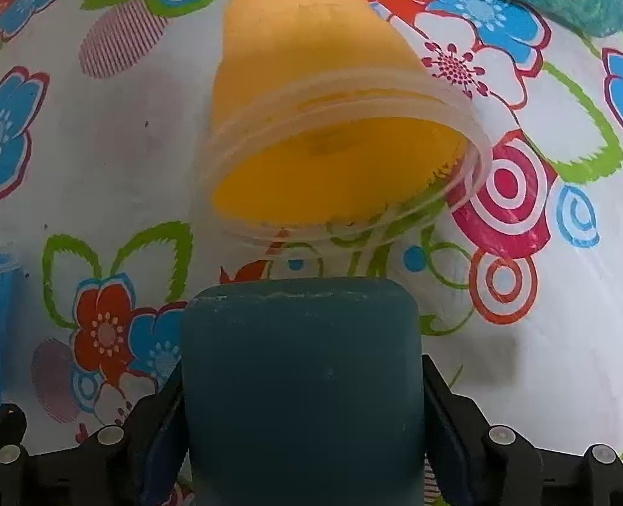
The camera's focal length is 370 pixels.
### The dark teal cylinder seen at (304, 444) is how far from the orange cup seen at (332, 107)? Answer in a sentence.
The vector from the orange cup seen at (332, 107) to the dark teal cylinder seen at (304, 444) has a length of 7.3 centimeters.

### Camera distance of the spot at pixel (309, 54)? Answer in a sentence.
The estimated depth of the spot at pixel (309, 54) from the camera is 7.0 centimeters.

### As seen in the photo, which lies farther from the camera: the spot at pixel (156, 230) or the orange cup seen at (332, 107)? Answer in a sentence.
Between the orange cup seen at (332, 107) and the spot at pixel (156, 230), the one that lies farther from the camera is the spot at pixel (156, 230).

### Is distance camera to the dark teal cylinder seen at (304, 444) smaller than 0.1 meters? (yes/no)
Yes

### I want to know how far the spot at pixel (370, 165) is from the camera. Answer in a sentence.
The spot at pixel (370, 165) lies at roughly 11.1 centimeters from the camera.

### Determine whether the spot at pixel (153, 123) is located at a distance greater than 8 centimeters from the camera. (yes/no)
Yes

